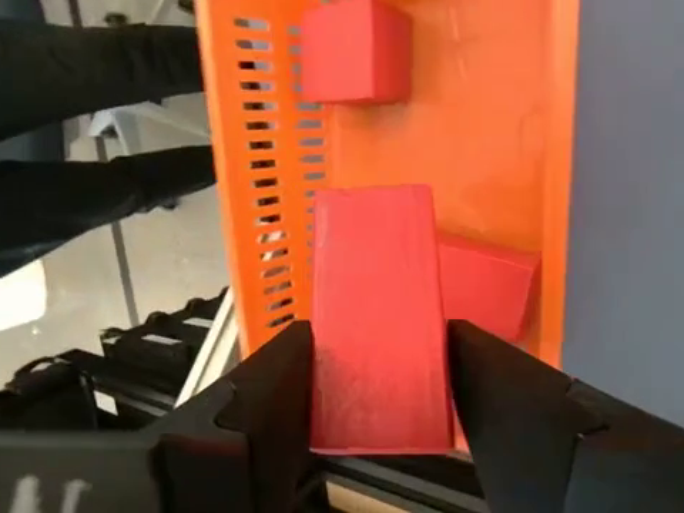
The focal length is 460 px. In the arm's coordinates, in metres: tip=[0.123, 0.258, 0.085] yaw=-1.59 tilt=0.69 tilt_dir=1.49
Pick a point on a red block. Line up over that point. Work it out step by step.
Red block: at (381, 376)
Going straight down, the gripper lands at: (378, 338)
Gap right in the image ≈ 0.011 m
Gap up in the image ≈ 0.001 m
Image right, in the arm's axes = (cos(yaw), sin(yaw)) = (cos(-1.59), sin(-1.59)) = (-0.019, -1.000)
Image up, in the arm's axes = (-sin(yaw), cos(yaw)) = (1.000, -0.019)
Move = gap right × image right + gap up × image up = 0.011 × (-0.019, -1.000) + 0.001 × (1.000, -0.019) = (0.001, -0.011) m
Target = tip + move = (0.123, 0.258) + (0.001, -0.011) = (0.124, 0.247) m
Length of the move = √(0.001² + (-0.011)²) = 0.011 m
Lined up to begin with (within 0.02 m)? 0.011 < 0.02, so yes
